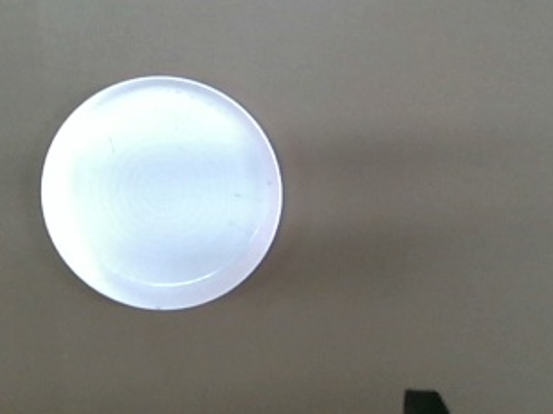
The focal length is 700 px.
Need depth of pixel 335,173 from the camera. Measure in cm. A rough figure will do.
It's roughly 56 centimetres from the lens.
Depth of pixel 60,292 from the viewer? Measure in cm. A rough figure will do.
Pixel 60,292 sits about 57 centimetres away.
Could you estimate how far pixel 377,177 is from the camera? Measure in cm. A rough figure will do.
Roughly 56 centimetres.
Pixel 181,206 is less than 28 centimetres from camera, true?
No
How far back from the lens is pixel 159,382? Measure in cm. A rough figure will do.
It's 59 centimetres away.
quick q: pixel 478,373 under 25 centimetres from the cam?
No
Can you tell how far pixel 411,278 is from the camera? Measure in cm. A rough figure will do.
That's 59 centimetres.
